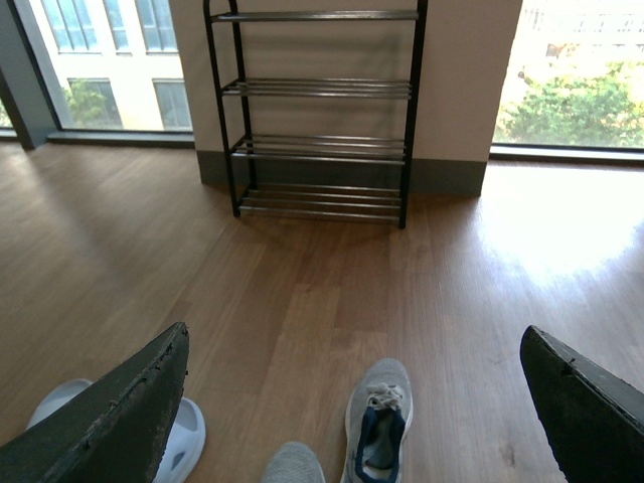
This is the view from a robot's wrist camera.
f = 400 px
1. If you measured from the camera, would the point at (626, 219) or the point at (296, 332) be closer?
The point at (296, 332)
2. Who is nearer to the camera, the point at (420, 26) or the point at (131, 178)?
The point at (420, 26)
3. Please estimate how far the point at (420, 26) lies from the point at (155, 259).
85.2 centimeters
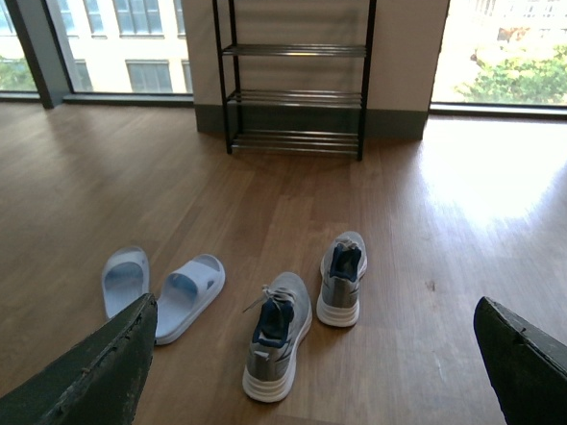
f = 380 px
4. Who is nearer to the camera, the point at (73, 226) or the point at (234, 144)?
The point at (73, 226)
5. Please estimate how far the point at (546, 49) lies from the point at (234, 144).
147.0 centimeters
